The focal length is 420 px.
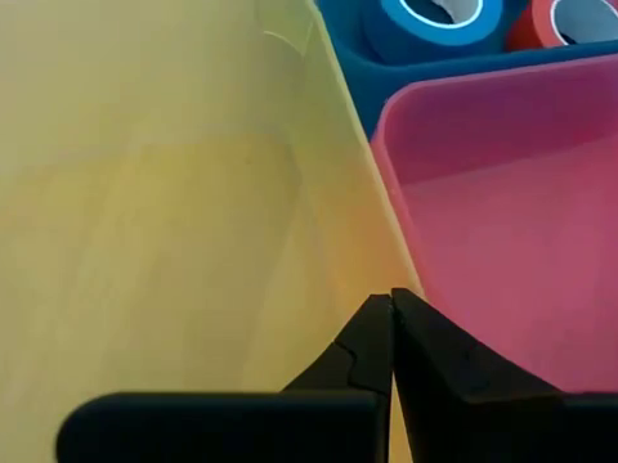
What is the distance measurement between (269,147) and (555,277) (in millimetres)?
143

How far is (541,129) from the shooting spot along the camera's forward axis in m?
0.179

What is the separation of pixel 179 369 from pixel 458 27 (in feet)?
0.601

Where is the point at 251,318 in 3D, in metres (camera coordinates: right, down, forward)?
(-0.022, 0.034, 0.164)

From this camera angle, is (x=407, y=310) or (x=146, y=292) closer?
(x=407, y=310)

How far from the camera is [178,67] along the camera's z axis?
194 millimetres

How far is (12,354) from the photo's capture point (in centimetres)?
15.3

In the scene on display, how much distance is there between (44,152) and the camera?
0.575ft

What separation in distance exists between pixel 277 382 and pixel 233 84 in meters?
0.131

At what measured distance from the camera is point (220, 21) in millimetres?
204

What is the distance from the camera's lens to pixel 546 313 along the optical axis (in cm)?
17.7

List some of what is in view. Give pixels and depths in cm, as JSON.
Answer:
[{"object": "pink tray", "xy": [540, 245], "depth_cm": 18.5}]

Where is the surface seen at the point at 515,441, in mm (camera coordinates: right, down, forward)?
(21, 21, 40)

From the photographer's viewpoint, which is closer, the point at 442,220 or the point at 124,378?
the point at 124,378

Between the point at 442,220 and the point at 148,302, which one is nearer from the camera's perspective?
the point at 148,302

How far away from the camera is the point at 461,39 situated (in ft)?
0.587

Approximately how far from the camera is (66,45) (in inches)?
7.55

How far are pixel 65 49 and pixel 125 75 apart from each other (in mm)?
28
